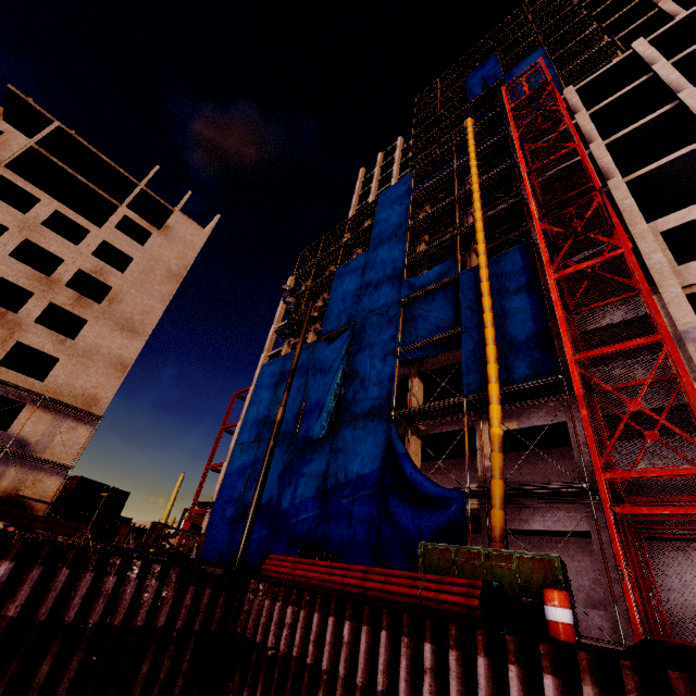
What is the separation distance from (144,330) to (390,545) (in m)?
30.2

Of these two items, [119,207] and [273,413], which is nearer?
[273,413]

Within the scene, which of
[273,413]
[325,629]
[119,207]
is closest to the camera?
[325,629]

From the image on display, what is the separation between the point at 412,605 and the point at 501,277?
1526 centimetres

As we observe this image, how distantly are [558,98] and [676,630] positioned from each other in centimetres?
2487

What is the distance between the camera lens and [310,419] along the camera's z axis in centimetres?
2216

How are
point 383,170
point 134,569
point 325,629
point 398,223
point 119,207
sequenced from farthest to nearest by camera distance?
point 383,170
point 119,207
point 398,223
point 134,569
point 325,629

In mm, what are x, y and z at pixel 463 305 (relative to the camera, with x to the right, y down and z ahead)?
(6178, -2291, 18562)

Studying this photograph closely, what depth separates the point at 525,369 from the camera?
14281 mm

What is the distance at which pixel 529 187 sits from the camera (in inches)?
711

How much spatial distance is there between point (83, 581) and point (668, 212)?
2879cm

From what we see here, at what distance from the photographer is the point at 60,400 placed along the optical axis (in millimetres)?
25797

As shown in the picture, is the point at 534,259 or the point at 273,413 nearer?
the point at 534,259

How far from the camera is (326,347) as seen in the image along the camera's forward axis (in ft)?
84.0

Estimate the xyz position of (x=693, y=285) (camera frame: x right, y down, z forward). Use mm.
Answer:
(13402, -2427, 13508)

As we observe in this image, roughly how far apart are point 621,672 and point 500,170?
2505 cm

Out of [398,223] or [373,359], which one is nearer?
[373,359]

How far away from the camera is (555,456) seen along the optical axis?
17.3 meters

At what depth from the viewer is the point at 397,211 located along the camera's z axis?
96.8ft

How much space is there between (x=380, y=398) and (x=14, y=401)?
29.2 metres

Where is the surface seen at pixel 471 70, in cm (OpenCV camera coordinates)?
(1671, -3763, 4712)

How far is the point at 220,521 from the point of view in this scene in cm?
2400

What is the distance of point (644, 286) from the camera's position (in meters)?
11.7
